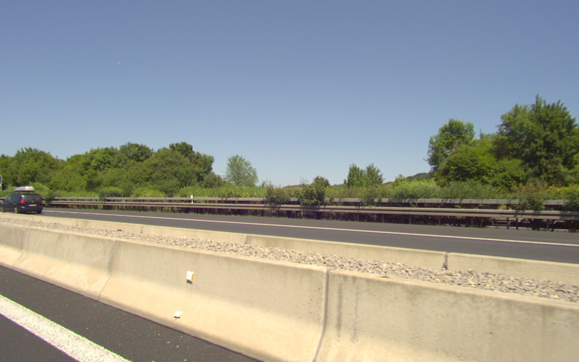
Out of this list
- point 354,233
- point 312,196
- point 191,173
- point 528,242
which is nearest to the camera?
point 528,242

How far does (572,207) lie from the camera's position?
49.5ft

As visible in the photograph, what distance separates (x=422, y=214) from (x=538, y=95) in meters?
29.6

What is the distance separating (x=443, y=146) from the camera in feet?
164

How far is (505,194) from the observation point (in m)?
16.9

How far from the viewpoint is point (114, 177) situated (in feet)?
254

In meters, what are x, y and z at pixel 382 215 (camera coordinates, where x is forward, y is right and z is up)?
(21.38, 4.90, -1.79)

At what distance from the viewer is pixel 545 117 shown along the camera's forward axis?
37.8 meters

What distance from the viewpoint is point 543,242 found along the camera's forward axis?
38.9ft

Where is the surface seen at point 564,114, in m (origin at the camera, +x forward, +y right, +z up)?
(37.62, 24.78, 5.83)

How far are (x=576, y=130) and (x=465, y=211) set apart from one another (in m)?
28.2

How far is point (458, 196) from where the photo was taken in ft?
58.4

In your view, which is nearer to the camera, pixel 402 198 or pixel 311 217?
pixel 402 198

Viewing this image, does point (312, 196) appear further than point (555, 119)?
No

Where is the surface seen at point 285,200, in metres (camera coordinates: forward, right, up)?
(23.24, -0.28, -1.09)

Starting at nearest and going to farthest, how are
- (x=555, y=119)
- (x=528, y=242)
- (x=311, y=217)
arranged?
1. (x=528, y=242)
2. (x=311, y=217)
3. (x=555, y=119)

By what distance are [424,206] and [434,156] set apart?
32.4 meters

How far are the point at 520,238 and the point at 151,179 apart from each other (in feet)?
226

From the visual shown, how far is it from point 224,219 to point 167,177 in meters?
54.7

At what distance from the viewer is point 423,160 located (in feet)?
168

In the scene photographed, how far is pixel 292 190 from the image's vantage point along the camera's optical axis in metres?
24.2

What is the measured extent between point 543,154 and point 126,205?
122 ft

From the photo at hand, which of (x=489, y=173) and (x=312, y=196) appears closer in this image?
(x=312, y=196)
